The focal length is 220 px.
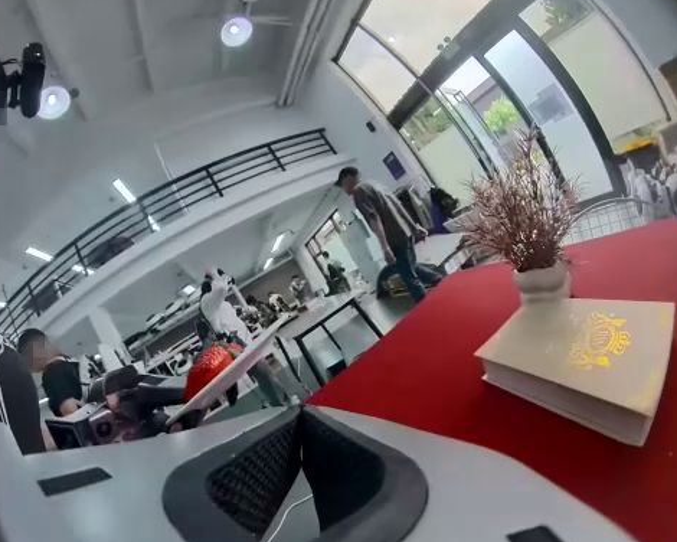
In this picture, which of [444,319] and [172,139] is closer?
[444,319]

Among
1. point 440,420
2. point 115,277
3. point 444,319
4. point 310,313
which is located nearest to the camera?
point 440,420

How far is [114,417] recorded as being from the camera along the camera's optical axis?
121 mm

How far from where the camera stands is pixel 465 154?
2.960m

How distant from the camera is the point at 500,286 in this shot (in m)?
0.471

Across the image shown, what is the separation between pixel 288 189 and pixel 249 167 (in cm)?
86.3

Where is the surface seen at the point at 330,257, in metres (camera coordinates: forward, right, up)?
(5.080, -0.179, 0.321)

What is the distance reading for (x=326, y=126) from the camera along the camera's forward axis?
14.327 feet

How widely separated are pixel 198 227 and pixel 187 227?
0.160 m

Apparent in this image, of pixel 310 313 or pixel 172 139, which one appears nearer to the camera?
pixel 310 313

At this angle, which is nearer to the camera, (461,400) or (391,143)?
(461,400)

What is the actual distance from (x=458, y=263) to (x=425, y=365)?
2651 millimetres

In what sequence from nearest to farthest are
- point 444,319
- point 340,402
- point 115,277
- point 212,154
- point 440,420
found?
point 440,420, point 340,402, point 444,319, point 115,277, point 212,154

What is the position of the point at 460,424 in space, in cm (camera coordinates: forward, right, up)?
(21.8, 15.9, -18.2)

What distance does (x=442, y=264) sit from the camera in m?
2.476

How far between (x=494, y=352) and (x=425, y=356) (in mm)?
175

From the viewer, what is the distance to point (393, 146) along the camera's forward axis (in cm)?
354.7

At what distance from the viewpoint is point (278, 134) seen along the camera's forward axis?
4.018 m

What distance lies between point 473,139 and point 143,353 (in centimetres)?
590.6

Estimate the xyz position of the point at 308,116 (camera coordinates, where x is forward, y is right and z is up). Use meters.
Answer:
(4.479, -0.559, 3.529)

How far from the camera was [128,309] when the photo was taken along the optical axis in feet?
9.621

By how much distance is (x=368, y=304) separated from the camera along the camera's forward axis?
3.936m

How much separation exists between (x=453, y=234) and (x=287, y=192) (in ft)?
8.651
